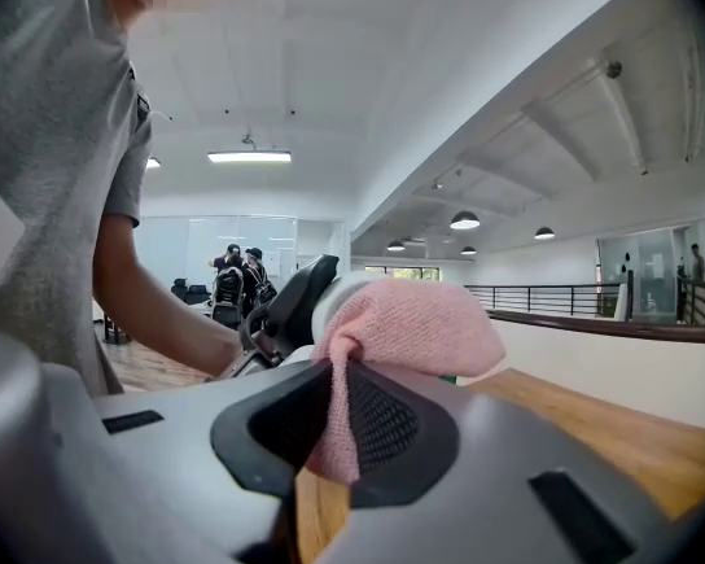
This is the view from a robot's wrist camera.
What's the distance from my viewpoint to the fan located at (328, 297)?

0.11 m.

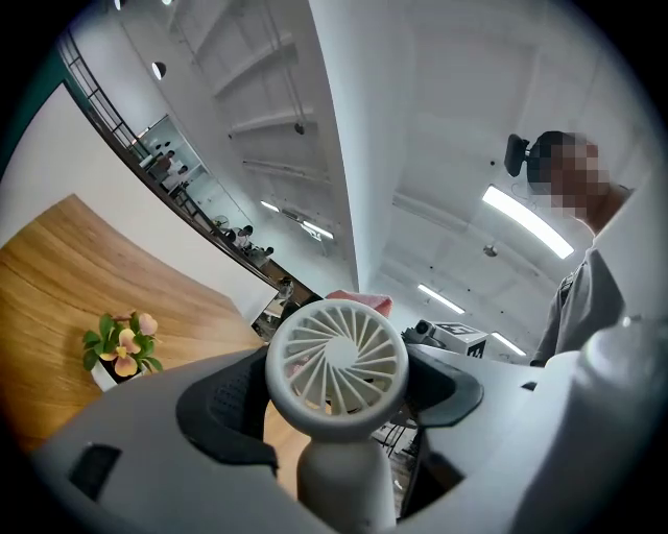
What's the distance from my viewpoint to the fan located at (337, 359)?

0.09 m.

